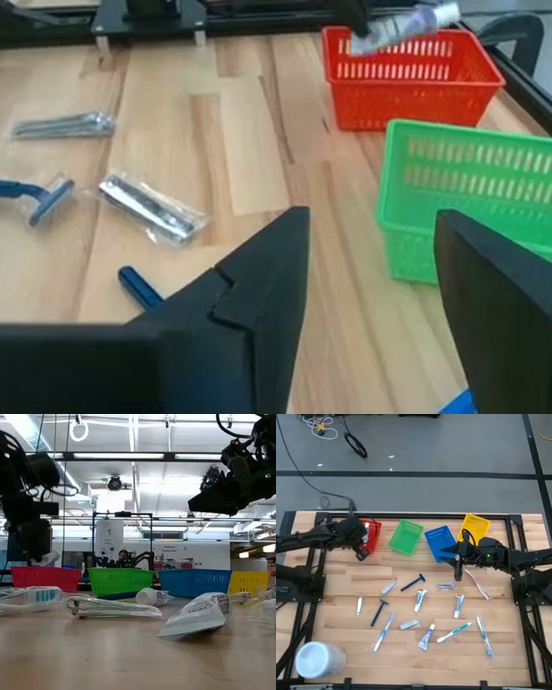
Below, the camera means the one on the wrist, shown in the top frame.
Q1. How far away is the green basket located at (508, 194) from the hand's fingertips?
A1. Looks like 11.6 inches.

